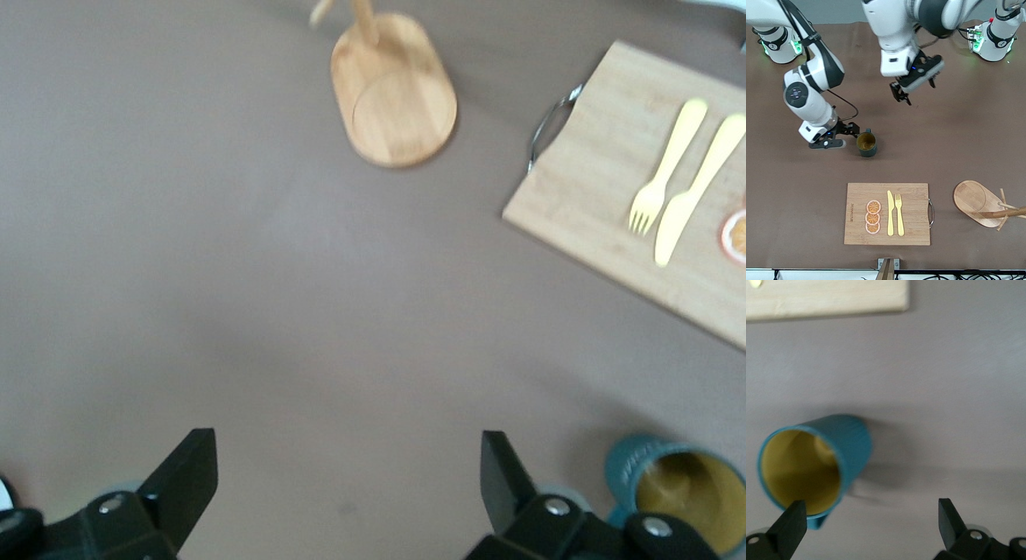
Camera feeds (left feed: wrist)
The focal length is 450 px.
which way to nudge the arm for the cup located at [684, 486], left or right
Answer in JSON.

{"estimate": "right"}

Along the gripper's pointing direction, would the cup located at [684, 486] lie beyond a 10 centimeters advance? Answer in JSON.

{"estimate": true}

